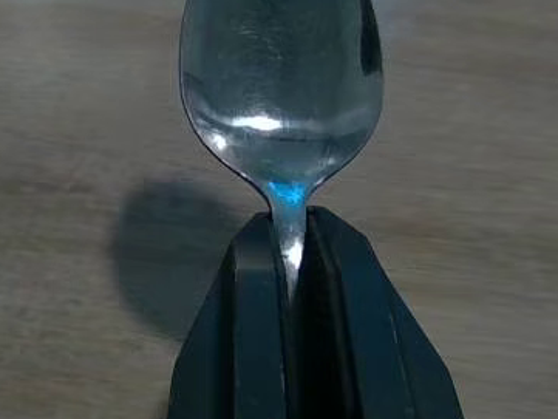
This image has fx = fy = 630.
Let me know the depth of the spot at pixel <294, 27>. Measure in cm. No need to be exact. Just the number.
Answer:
11
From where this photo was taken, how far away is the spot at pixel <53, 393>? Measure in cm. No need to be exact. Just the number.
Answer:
13
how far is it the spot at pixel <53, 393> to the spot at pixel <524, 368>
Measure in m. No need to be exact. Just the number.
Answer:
0.10
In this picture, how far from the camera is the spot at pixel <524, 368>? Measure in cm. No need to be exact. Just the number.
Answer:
15
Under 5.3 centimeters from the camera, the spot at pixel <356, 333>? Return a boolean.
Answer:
False
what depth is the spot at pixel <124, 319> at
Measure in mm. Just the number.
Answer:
139
